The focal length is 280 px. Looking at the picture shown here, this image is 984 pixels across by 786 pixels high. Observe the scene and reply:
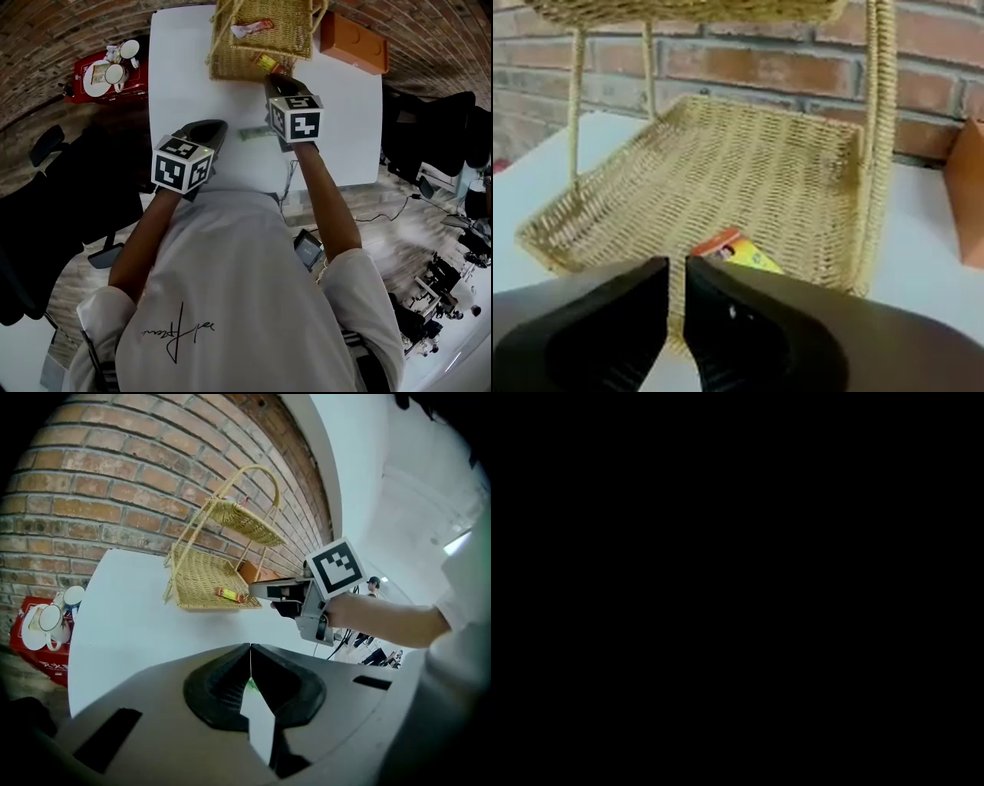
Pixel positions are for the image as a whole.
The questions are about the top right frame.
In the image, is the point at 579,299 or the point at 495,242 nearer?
the point at 579,299

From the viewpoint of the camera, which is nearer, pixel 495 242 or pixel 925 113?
pixel 495 242

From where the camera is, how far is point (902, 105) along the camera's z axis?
302 mm

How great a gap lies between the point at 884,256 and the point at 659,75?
13.15 inches

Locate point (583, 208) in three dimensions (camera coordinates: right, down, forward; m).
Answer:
(-0.126, 0.015, 0.213)

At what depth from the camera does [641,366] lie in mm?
97

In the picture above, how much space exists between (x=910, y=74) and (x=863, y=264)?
0.238 metres

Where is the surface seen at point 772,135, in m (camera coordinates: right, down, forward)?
(0.039, -0.066, 0.314)

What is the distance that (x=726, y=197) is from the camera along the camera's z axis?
267 mm

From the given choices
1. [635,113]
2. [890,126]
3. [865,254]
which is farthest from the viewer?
[635,113]

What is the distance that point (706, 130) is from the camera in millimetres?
329

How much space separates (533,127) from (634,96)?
319 millimetres

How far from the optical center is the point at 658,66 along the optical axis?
34.0 cm

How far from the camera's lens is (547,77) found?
401mm

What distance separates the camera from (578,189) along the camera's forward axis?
0.211 meters

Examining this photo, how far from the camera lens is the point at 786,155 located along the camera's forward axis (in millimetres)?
306

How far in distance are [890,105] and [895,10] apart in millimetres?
216
